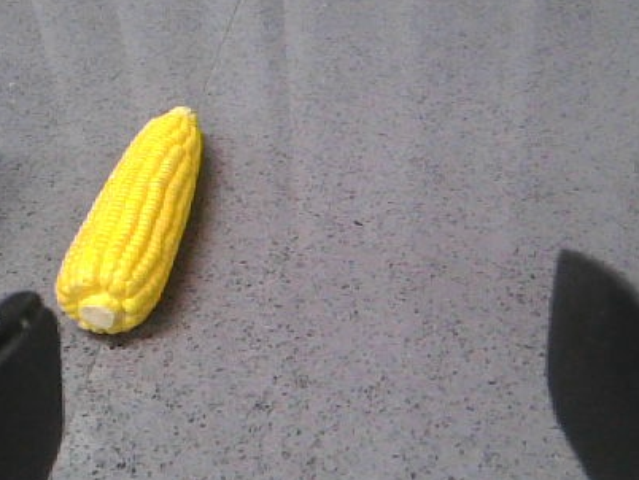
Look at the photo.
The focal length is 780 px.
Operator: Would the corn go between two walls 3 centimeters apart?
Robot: nope
